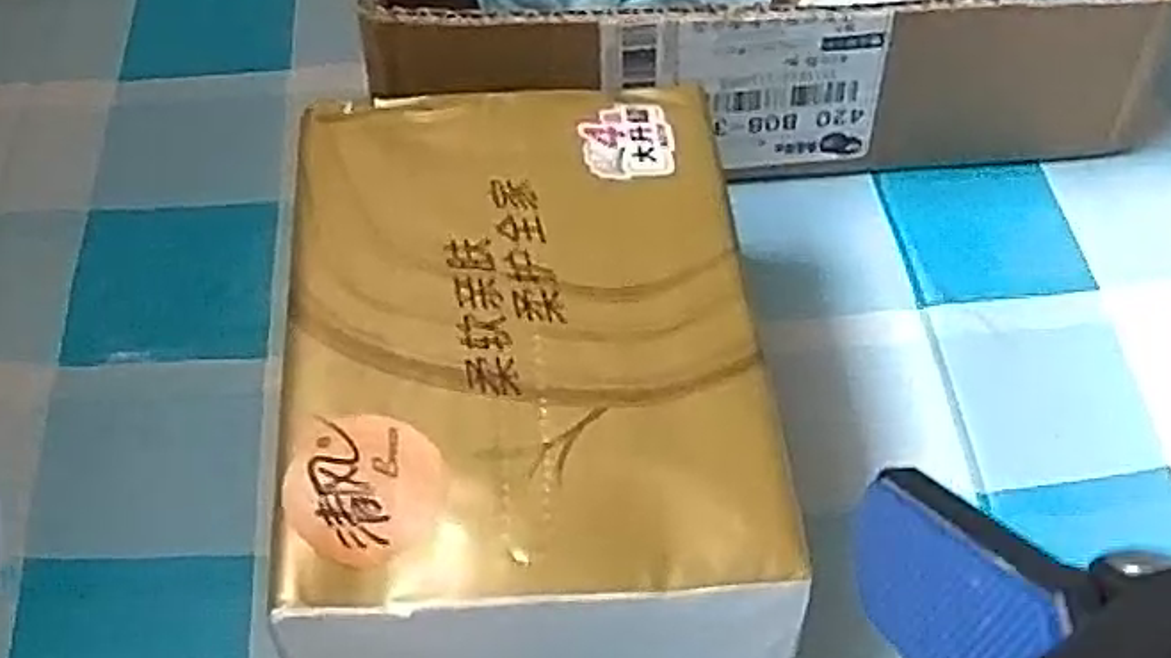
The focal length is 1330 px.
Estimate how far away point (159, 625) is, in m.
0.28
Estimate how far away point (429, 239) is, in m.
0.28
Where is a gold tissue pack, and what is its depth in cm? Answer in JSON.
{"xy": [533, 498], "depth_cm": 23.0}
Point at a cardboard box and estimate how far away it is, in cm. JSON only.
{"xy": [810, 89], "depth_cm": 33.9}
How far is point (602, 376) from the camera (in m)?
0.25
